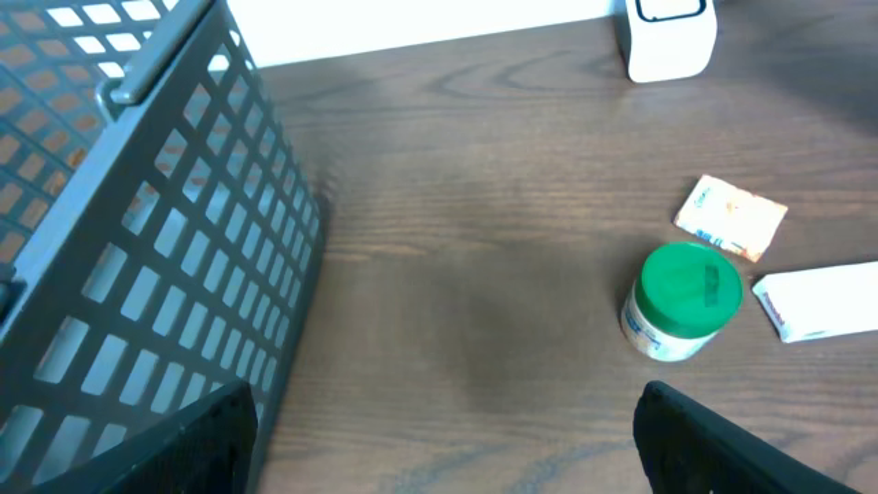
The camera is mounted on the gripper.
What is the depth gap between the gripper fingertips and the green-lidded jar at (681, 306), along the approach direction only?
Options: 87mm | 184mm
184mm
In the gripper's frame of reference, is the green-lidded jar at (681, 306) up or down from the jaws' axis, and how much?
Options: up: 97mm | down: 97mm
down: 97mm
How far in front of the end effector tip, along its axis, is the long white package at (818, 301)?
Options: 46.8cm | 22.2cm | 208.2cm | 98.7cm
22.2cm
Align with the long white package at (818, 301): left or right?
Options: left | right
right
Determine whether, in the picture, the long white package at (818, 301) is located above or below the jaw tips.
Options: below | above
above
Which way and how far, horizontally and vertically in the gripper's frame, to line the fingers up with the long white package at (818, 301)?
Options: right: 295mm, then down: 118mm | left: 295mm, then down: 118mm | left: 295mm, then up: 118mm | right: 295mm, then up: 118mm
right: 295mm, then down: 118mm
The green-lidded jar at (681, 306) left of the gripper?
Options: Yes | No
No
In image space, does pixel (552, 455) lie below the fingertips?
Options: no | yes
yes
